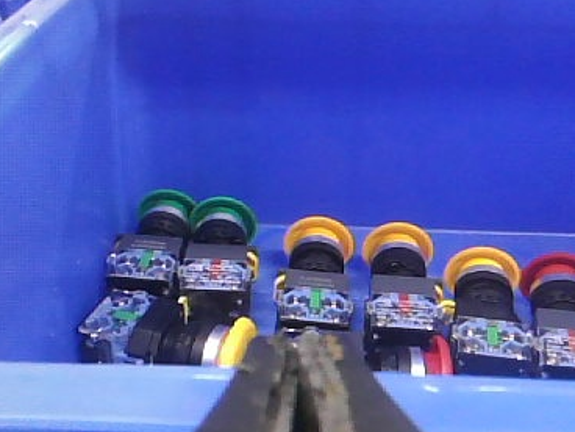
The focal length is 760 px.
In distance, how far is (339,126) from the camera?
17.46 inches

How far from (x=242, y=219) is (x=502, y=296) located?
0.150 m

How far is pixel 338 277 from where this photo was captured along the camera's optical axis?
389 mm

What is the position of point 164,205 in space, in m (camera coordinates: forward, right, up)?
(0.434, -0.069, 0.006)

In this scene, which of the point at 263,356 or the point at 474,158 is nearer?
the point at 263,356

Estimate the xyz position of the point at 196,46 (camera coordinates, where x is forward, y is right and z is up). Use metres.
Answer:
(0.422, -0.050, 0.093)

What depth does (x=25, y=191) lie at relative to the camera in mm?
299

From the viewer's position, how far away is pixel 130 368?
14.2 centimetres

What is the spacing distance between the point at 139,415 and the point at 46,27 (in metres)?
0.231

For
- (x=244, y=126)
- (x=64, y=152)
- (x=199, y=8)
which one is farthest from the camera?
(x=244, y=126)

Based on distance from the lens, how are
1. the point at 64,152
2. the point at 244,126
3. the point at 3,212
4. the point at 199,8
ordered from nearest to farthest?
the point at 3,212
the point at 64,152
the point at 199,8
the point at 244,126

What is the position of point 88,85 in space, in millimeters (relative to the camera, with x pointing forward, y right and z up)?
(375, -97, 64)

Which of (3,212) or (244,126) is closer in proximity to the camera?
(3,212)

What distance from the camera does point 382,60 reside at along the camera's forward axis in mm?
422

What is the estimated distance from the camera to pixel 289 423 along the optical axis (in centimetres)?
10.1

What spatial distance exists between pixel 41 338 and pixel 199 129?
0.173 meters

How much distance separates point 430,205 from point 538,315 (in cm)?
11.7

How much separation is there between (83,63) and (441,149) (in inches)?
8.16

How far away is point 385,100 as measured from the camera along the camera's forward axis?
0.434m

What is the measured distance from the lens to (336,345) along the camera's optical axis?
125mm

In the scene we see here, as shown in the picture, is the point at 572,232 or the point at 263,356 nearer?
the point at 263,356

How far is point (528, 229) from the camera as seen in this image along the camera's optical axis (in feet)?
1.553

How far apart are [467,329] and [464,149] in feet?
0.417
